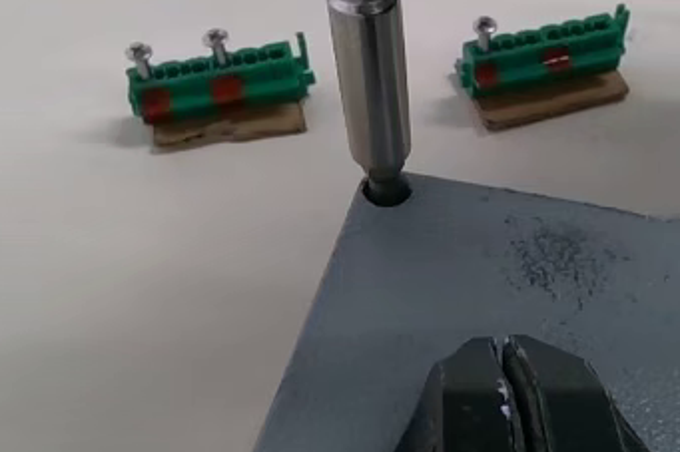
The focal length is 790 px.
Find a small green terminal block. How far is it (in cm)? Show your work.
Position in the image: (573, 48)
Edges: (458, 60), (623, 43)
Size in pixels = sqrt((623 - 458)**2 + (60 - 43)**2) = 166 px
True size ~ 4.5 cm
Depth = focal length * true size / size in pixels = 790 * 4.5 / 166 = 21.4 cm
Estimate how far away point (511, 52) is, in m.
0.206
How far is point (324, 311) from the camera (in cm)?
11.0
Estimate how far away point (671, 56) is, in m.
0.231
